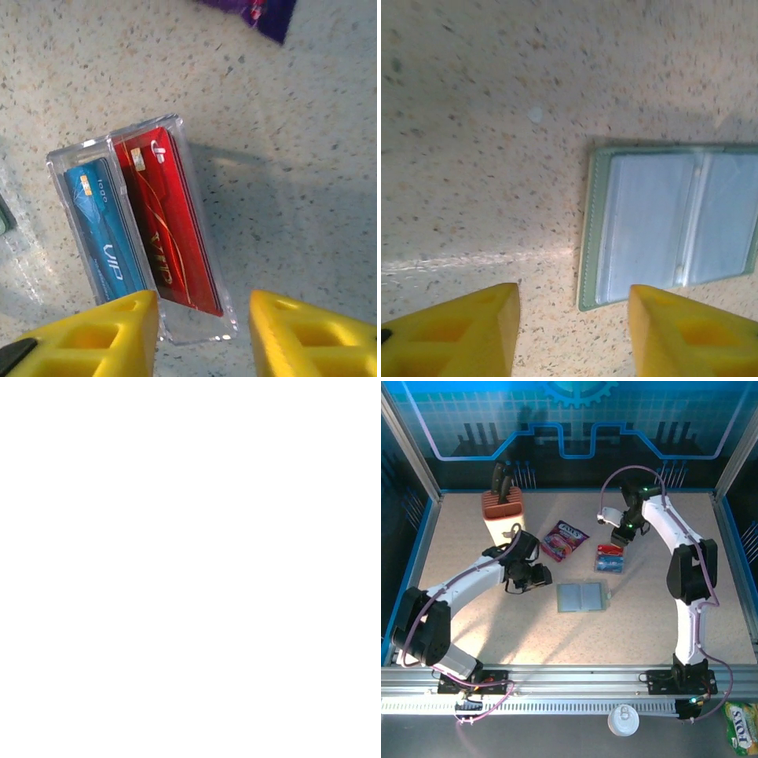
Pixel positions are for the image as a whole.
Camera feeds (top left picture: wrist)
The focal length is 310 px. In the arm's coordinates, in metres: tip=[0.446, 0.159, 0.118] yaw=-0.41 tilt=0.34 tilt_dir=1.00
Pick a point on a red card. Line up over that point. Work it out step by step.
Red card: pixel (171, 227)
Spot straight below the gripper: (197, 258)
Gap right in the picture ≈ -0.011 m
Gap up in the picture ≈ 0.011 m
Picture right, in the arm's axes = (cos(yaw), sin(yaw)) = (cos(-0.41), sin(-0.41)) = (0.917, -0.399)
Picture up, in the arm's axes = (-sin(yaw), cos(yaw)) = (0.399, 0.917)
Move = gap right * picture right + gap up * picture up = -0.011 * (0.917, -0.399) + 0.011 * (0.399, 0.917) = (-0.006, 0.014) m
Goal = tip + move = (0.446, 0.159) + (-0.006, 0.014) = (0.440, 0.173) m
Distance to move = sqrt((-0.006)^2 + 0.014^2) = 0.015 m
Lined up already (within 0.02 m)? 0.015 < 0.02, so yes
